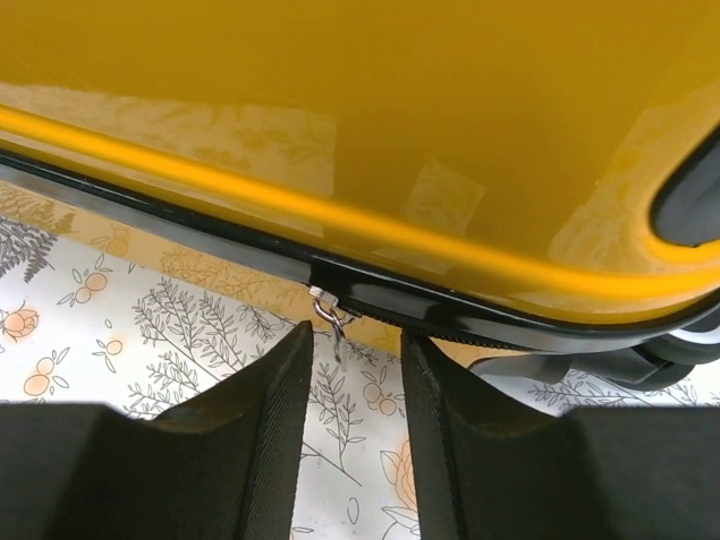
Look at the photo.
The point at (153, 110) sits 84 mm from the camera.
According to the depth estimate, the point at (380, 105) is 68 mm from the camera.
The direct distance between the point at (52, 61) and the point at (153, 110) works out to 20 mm.
